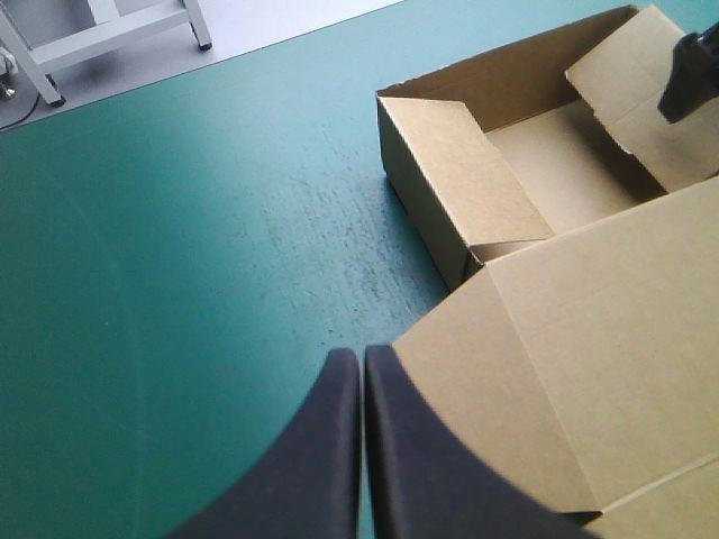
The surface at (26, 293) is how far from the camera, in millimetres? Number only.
553
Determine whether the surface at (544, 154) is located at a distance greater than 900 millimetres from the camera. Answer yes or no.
No
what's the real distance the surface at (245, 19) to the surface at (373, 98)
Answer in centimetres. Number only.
139.3
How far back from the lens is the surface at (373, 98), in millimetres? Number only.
666
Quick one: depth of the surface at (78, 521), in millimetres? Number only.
428
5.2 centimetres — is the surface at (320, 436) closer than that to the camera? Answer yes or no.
No
